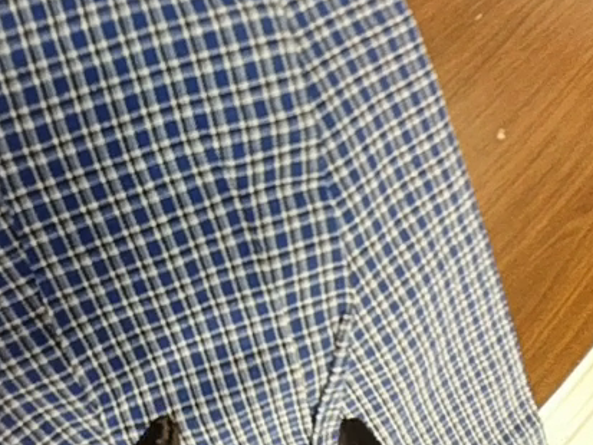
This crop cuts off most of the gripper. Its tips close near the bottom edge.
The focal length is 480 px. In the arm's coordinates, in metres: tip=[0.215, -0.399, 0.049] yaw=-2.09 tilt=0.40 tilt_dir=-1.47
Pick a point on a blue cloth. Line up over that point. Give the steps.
Blue cloth: pixel (124, 168)
Going straight down, the gripper lands at: (214, 358)
Error right in the picture ~ -0.021 m
Error up in the picture ~ 0.053 m
Picture right, in the arm's axes = (cos(yaw), sin(yaw)) = (cos(-2.09), sin(-2.09)) = (-0.496, -0.868)
Picture up, in the arm's axes = (-sin(yaw), cos(yaw)) = (0.868, -0.496)
Move = error right * picture right + error up * picture up = -0.021 * (-0.496, -0.868) + 0.053 * (0.868, -0.496) = (0.056, -0.008) m
Goal = tip + move = (0.215, -0.399) + (0.056, -0.008) = (0.271, -0.407) m
Distance to move = sqrt(0.056**2 + (-0.008)**2) = 0.057 m
Lined up before the move (within 0.02 m)? 0.057 >= 0.02, so no
